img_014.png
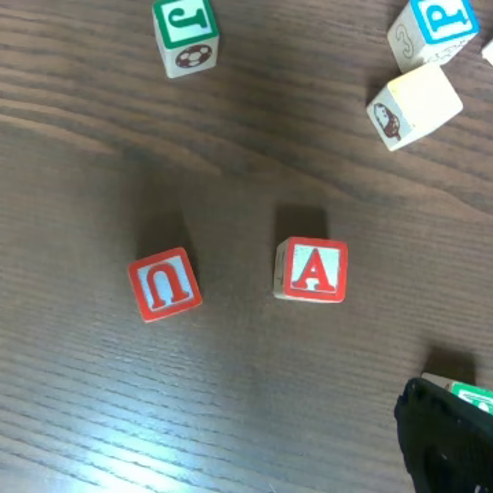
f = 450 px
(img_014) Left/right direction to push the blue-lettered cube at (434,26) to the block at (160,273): left.
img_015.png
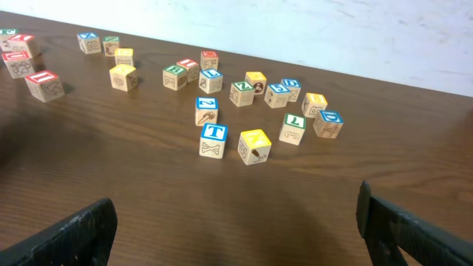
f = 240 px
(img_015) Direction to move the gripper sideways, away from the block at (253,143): left.
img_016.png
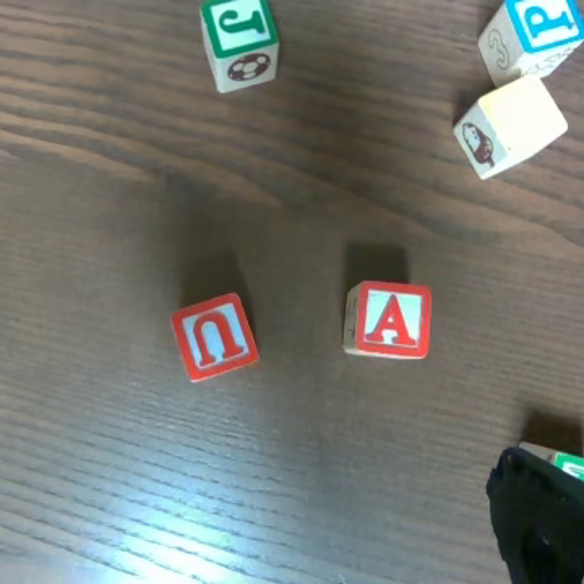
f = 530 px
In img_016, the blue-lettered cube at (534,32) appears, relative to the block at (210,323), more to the right.
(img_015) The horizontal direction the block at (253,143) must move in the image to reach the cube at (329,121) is right.
